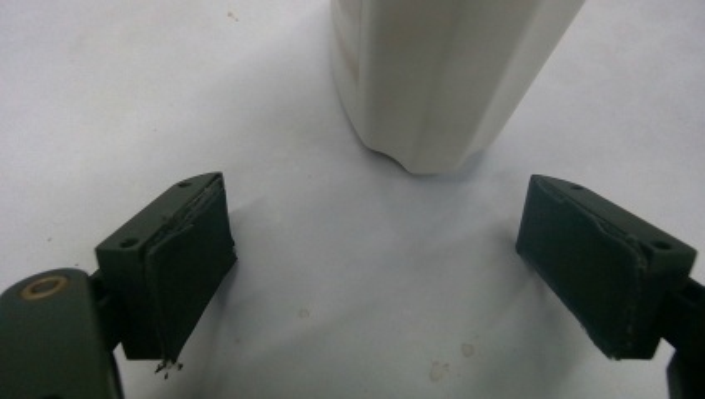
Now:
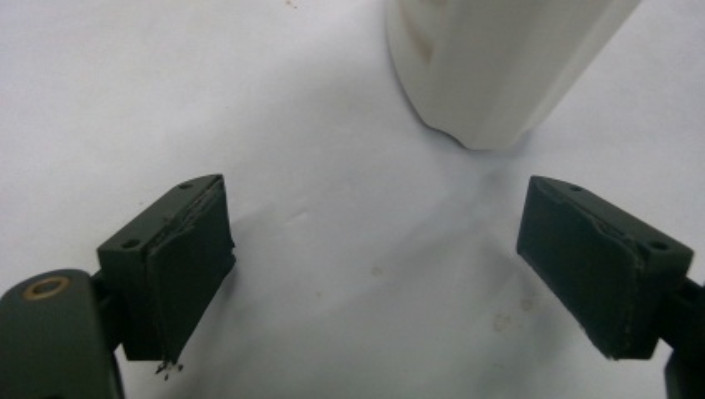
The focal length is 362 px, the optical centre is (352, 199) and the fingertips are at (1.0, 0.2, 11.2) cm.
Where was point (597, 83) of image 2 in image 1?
[557, 97]
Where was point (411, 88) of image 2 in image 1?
[349, 108]
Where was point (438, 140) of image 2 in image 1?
[380, 164]
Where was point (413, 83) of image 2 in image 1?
[349, 102]
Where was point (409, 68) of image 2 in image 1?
[345, 87]
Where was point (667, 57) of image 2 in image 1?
[633, 67]
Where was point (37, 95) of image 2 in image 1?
out of view
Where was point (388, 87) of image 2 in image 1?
[329, 106]
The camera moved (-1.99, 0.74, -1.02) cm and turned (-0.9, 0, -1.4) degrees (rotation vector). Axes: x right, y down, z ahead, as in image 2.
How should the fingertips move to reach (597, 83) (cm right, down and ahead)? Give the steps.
In image 1: (557, 97)
Lens distortion: small
Corrected for the turn = (557, 97) rotated by (0.9, 0, 1.4) degrees = (560, 96)
Disparity in x = 560 - 597 = -37 px
Pixels from centre = 560 - 352 = 208 px
Depth = (focal length * move right - pixels from centre * move ahead) / disparity = (362 * (-1.99) - 208 * (-1.02)) / (-37) = (-720.38 - (-212.16)) / (-37) = -508.22 / (-37) = 13.7 cm
Right of the camera = (x - centre x) * depth / focal length = (597 - 352) * 13.7 / 362 = 9.3 cm
Down from the camera = (y - centre y) * depth / focal length = (83 - 199) * 13.7 / 362 = -4.4 cm
Offset = (right, down, depth) - fingertips = (9.3, -4.4, 13.7) - (1.0, 0.2, 11.2) = (8.3, -4.6, 2.5) cm
Would the fingertips close on that exact spot? no
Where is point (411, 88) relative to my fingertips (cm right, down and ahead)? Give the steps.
In image 1: (349, 108)
Lens distortion: small
Corrected for the turn = (349, 108) rotated by (0.9, 0, 1.4) degrees = (351, 102)
Disparity in x = 351 - 411 = -60 px
Pixels from centre = 351 - 352 = -1 px
Depth = (focal length * move right - pixels from centre * move ahead) / disparity = (362 * (-1.99) - (-1) * (-1.02)) / (-60) = (-720.38 - 1.02) / (-60) = -721.4 / (-60) = 12.0 cm
Right of the camera = (x - centre x) * depth / focal length = (411 - 352) * 12.0 / 362 = 2.0 cm
Down from the camera = (y - centre y) * depth / focal length = (88 - 199) * 12.0 / 362 = -3.7 cm
Offset = (right, down, depth) - fingertips = (2.0, -3.7, 12.0) - (1.0, 0.2, 11.2) = (1.0, -3.9, 0.8) cm
Would the fingertips close on that exact spot? no
